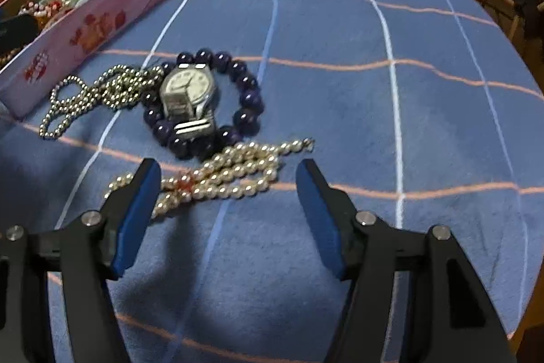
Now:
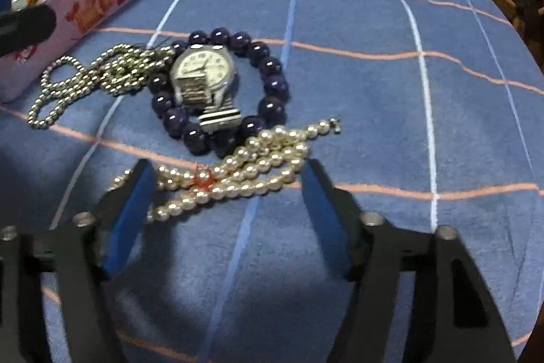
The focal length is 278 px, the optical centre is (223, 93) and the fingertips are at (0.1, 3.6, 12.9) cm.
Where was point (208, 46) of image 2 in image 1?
[193, 65]
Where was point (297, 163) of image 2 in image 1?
[270, 173]
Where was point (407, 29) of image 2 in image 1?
[380, 39]
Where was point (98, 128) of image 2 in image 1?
[99, 139]
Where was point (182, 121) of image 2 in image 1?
[168, 131]
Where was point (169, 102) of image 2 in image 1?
[158, 115]
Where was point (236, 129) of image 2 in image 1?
[212, 137]
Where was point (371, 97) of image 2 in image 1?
[340, 106]
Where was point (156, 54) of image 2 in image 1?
[149, 73]
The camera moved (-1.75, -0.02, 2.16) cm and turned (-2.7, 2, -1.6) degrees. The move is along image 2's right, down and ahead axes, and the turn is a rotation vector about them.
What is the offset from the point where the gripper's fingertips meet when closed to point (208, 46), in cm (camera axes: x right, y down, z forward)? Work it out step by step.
Match in image 1: (193, 65)
Lens distortion: small
With the camera's turn undone = (193, 65) rotated by (2.7, -2, 1.6) degrees = (184, 51)
Disparity in x = 184 - 208 = -24 px
Pixels from centre = 184 - 223 = -39 px
Depth = (focal length * move right - pixels from centre * move ahead) / disparity = (278 * (-1.75) - (-39) * 2.16) / (-24) = (-486.5 - (-84.24)) / (-24) = -402.26 / (-24) = 16.8 cm
Right of the camera = (x - centre x) * depth / focal length = (208 - 223) * 16.8 / 278 = -0.9 cm
Down from the camera = (y - centre y) * depth / focal length = (46 - 93) * 16.8 / 278 = -2.8 cm
Offset = (right, down, depth) - fingertips = (-0.9, -2.8, 16.8) - (0.1, 3.6, 12.9) = (-1.0, -6.4, 3.9) cm
Between the fingers? no
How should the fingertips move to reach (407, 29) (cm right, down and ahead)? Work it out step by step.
Match in image 1: (380, 39)
Lens distortion: too large to triangulate
Depth ~ 16.2 cm
Right of the camera ~ 13.1 cm
Down from the camera ~ -4.6 cm
Offset = (right, down, depth) - fingertips = (13.1, -4.6, 16.2) - (0.1, 3.6, 12.9) = (13.0, -8.2, 3.3) cm
Between the fingers? no
